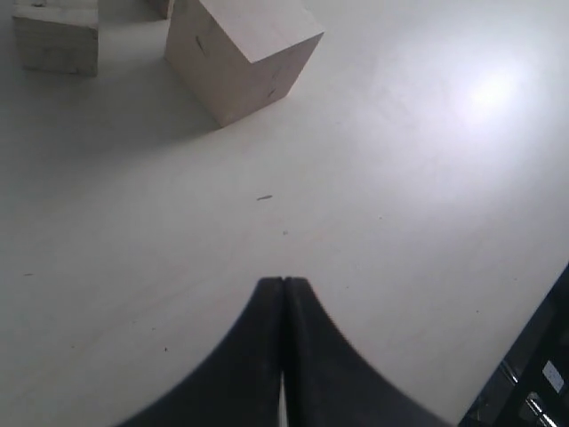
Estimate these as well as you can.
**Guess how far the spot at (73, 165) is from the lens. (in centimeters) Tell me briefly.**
I'd say 30.1 cm.

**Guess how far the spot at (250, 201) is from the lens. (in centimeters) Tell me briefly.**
I'd say 33.8 cm.

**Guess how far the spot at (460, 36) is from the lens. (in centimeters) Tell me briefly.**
I'd say 54.5 cm.

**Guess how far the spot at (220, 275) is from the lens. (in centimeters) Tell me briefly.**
I'd say 30.4 cm.

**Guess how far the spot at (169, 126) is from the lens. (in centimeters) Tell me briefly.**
I'd say 34.1 cm.

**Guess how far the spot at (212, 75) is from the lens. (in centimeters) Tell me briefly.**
I'd say 32.9 cm.

